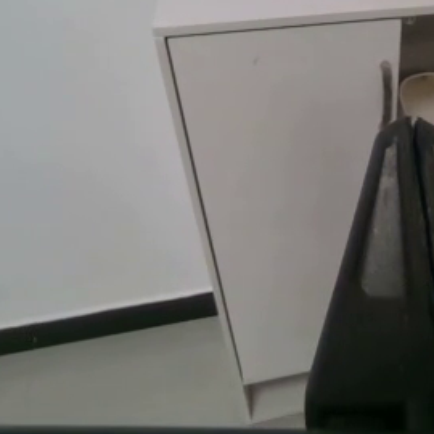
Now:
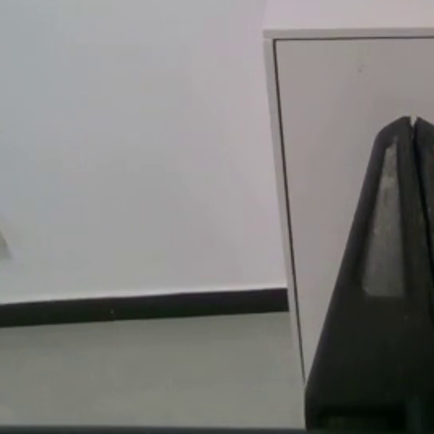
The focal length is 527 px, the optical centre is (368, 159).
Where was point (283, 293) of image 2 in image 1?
[210, 297]
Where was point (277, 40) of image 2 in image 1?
[168, 38]
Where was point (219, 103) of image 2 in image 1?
[124, 110]
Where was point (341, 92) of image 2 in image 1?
[240, 84]
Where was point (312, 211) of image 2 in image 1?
[226, 205]
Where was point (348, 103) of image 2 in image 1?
[248, 95]
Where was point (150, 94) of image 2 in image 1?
[49, 106]
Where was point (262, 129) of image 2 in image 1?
[173, 132]
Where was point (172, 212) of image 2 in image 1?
[88, 227]
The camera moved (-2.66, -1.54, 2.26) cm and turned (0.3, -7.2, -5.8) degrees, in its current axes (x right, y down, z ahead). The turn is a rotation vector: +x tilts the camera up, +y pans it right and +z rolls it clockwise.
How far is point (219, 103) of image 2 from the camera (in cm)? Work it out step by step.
Match in image 1: (124, 110)
Lens distortion: small
With the camera's turn undone = (124, 110) rotated by (-0.3, 7.2, 5.8) degrees = (206, 95)
Disparity in x = 206 - 219 = -13 px
Pixels from centre = 206 - 368 = -162 px
Depth = (focal length * move right - pixels from centre * move ahead) / disparity = (527 * (-2.66) - (-162) * 2.26) / (-13) = (-1401.82 - (-366.12)) / (-13) = -1035.7 / (-13) = 79.7 cm
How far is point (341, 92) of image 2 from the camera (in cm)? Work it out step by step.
Match in image 1: (240, 84)
Lens distortion: small
With the camera's turn undone = (240, 84) rotated by (-0.3, 7.2, 5.8) degrees = (316, 79)
Disparity in x = 316 - 341 = -25 px
Pixels from centre = 316 - 368 = -52 px
Depth = (focal length * move right - pixels from centre * move ahead) / disparity = (527 * (-2.66) - (-52) * 2.26) / (-25) = (-1401.82 - (-117.52)) / (-25) = -1284.3 / (-25) = 51.4 cm
